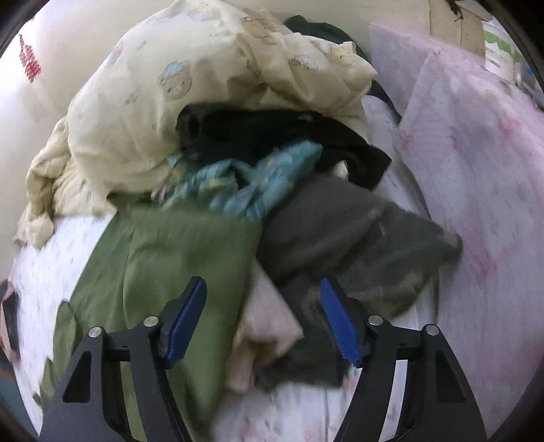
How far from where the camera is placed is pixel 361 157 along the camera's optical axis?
7.95 inches

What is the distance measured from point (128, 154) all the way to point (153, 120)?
0.092 m

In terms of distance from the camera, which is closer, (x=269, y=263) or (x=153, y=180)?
(x=269, y=263)

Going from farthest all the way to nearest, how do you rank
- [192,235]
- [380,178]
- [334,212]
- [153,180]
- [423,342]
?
[153,180], [380,178], [334,212], [192,235], [423,342]

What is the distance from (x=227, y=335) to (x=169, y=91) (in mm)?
254

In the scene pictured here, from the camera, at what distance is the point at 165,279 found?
0.136 metres

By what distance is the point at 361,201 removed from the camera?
0.162 metres

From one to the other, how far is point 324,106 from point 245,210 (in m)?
0.159

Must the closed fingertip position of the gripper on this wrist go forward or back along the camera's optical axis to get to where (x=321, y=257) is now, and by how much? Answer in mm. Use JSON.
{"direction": "forward", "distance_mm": 28}

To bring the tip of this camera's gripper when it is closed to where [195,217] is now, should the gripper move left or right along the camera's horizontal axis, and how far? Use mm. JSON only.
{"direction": "left", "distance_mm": 47}

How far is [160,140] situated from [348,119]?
25.6 cm

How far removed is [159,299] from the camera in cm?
13.8

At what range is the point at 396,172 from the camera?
259 millimetres

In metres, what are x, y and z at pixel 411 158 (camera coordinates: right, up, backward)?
(0.180, 0.083, -0.200)

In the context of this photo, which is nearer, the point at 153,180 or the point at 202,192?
the point at 202,192

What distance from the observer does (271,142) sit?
0.202 metres

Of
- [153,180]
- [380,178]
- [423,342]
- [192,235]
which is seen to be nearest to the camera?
[423,342]

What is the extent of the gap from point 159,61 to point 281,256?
0.267m

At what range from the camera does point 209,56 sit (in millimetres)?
157

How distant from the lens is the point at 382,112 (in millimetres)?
345

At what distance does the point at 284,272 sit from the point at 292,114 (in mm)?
176

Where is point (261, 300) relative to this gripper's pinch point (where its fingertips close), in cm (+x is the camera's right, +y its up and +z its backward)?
(-0.4, -1.5, -1.1)

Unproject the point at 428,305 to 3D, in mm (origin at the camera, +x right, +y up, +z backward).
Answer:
(177, -85, -163)

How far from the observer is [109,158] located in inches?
10.81

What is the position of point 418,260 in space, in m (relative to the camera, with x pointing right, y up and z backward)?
(0.113, -0.025, -0.123)

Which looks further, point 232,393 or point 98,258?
point 98,258

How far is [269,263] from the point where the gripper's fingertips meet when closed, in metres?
0.036
